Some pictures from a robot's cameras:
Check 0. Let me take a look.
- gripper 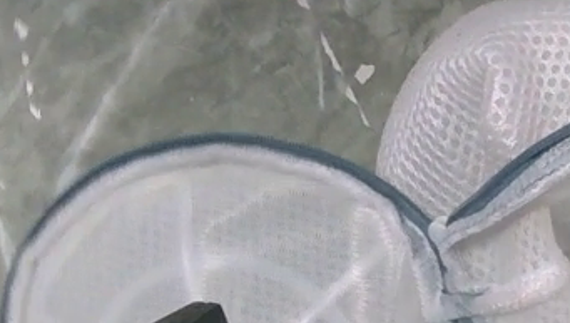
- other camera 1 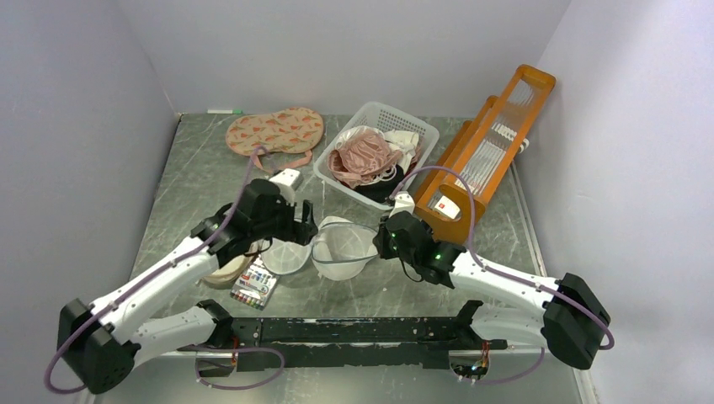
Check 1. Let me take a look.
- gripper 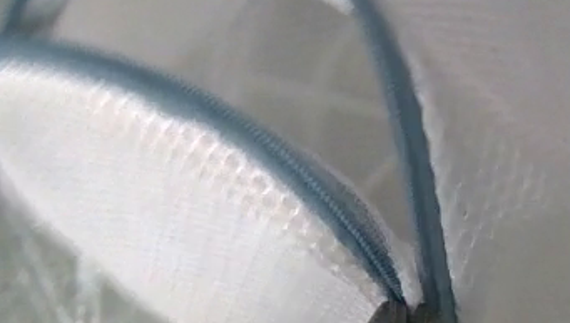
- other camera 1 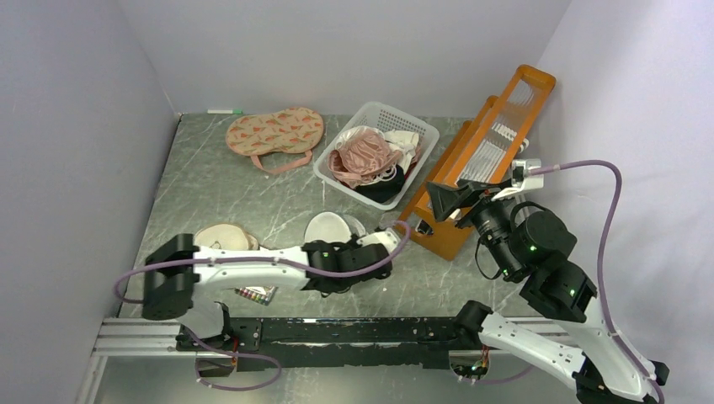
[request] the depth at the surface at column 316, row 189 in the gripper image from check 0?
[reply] 9.2 inches
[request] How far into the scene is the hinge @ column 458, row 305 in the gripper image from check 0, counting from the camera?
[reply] 8.3 inches
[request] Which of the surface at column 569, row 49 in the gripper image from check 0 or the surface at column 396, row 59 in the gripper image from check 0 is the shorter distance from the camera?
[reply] the surface at column 569, row 49 in the gripper image from check 0
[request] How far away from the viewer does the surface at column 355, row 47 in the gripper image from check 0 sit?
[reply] 11.9 inches
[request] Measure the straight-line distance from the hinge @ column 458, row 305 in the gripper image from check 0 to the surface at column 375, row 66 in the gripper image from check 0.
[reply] 4.8 inches
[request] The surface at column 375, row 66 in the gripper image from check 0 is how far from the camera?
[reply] 11.9 inches
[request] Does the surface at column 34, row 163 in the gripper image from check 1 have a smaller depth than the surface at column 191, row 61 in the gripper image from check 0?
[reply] yes
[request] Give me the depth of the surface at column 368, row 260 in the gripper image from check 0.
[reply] 9.1 inches
